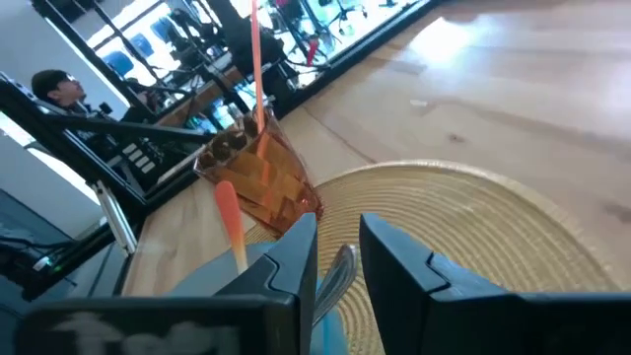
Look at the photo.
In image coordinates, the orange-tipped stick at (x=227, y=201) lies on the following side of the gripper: left.
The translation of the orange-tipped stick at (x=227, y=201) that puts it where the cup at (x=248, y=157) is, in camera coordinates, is 0.009m right, 0.033m up and 0.033m forward.
